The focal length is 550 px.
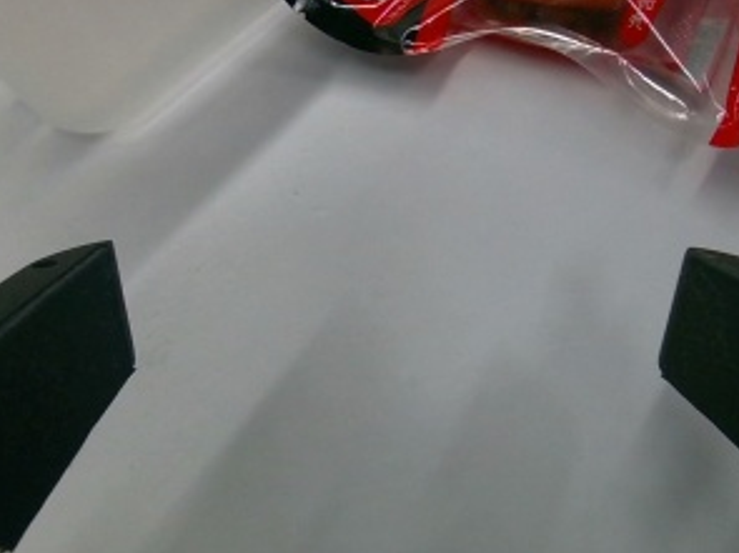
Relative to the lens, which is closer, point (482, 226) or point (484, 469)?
point (484, 469)

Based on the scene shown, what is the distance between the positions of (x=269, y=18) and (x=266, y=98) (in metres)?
0.035

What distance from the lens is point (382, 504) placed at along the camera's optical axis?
0.114m

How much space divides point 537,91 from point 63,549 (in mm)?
168

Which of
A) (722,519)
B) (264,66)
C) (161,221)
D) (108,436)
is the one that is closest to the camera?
(722,519)

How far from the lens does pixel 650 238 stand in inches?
5.23

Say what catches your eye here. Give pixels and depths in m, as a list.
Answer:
- red pack (564, 33): 0.147 m

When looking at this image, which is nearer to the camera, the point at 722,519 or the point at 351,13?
the point at 722,519

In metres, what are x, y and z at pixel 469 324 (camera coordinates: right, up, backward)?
(0.024, -0.011, -0.129)

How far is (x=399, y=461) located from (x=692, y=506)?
0.189 ft

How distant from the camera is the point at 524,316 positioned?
0.420 ft

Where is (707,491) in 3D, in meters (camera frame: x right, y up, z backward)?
(0.066, -0.042, -0.107)

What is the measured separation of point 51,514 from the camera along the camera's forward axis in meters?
0.123

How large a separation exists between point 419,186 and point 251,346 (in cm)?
6.2

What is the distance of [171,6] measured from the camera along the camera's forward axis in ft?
0.501

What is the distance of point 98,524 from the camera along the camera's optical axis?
120mm

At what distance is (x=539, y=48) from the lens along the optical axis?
16.6 centimetres

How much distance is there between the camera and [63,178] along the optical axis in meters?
0.169
